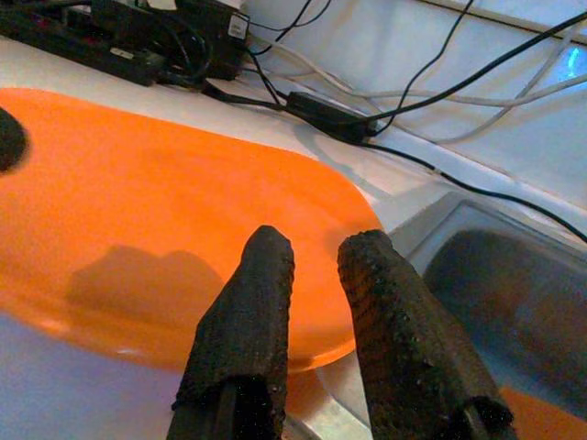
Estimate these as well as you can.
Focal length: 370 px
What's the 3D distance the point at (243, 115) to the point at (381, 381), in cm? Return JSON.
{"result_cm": 42.3}
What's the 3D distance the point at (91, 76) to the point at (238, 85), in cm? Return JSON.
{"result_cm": 26.0}
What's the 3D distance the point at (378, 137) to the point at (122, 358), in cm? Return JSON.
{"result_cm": 49.3}
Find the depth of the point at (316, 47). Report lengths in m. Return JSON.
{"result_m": 0.582}
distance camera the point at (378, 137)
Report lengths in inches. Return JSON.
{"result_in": 21.3}
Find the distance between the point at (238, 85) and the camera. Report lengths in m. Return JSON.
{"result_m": 0.608}
